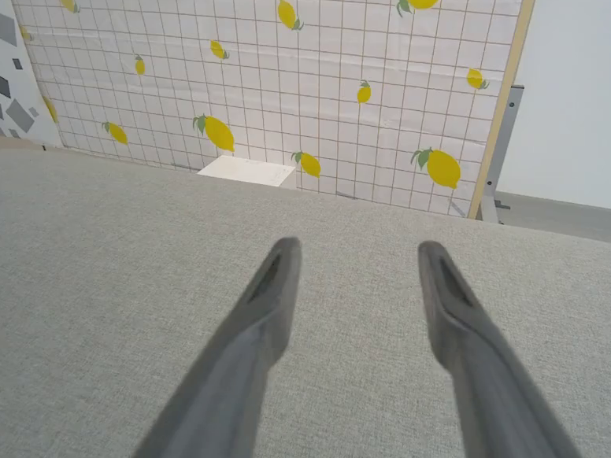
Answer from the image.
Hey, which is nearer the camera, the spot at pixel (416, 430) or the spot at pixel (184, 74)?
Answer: the spot at pixel (416, 430)
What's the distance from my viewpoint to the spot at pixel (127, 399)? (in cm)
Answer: 25.7 centimeters
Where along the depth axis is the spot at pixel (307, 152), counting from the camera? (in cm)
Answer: 99.6 centimeters
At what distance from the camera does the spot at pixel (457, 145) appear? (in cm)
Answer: 85.0 centimeters
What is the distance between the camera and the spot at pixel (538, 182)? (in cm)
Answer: 102.0 centimeters
